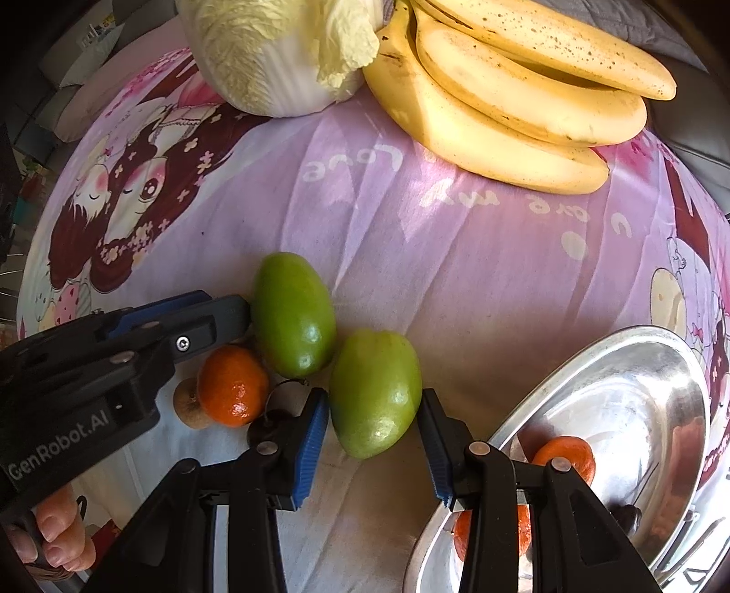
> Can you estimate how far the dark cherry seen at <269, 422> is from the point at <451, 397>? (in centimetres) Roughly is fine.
That's roughly 8 centimetres.
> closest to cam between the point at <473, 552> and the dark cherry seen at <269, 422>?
The point at <473, 552> is closer to the camera.
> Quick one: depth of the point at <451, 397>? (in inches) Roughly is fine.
5 inches, roughly.
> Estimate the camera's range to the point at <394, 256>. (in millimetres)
The depth is 131 millimetres.
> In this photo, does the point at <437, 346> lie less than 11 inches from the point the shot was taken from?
Yes
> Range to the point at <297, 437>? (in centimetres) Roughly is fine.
Roughly 8 centimetres.
